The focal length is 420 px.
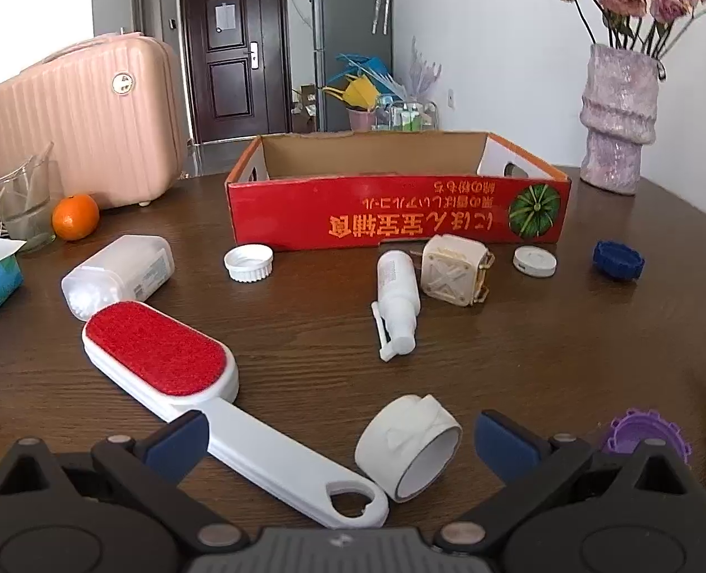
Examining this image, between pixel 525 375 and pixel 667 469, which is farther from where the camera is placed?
pixel 525 375

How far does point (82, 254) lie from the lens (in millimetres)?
403

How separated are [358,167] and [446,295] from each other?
1.031 feet

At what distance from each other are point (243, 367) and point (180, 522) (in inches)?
7.75

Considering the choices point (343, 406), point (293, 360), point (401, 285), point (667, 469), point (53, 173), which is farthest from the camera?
point (53, 173)

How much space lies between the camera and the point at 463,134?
0.548 m

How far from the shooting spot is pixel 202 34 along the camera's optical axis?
378.2 cm

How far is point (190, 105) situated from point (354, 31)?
2435mm

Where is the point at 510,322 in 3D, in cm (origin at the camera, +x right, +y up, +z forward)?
(11.4, -2.5, 28.6)

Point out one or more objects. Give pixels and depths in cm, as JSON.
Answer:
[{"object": "red-faced lint brush", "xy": [161, 355], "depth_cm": 21.6}, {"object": "white tape roll", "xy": [407, 455], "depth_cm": 15.1}]

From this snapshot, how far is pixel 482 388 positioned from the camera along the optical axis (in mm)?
232

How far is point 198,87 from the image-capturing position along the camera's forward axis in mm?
4092

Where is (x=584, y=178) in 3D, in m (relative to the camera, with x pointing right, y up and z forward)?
(0.390, 0.187, 0.613)

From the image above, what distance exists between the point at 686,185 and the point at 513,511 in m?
0.853

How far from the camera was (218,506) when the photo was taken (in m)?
0.167

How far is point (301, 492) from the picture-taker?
157mm

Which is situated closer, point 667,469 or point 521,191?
point 667,469

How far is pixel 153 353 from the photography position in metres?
0.219
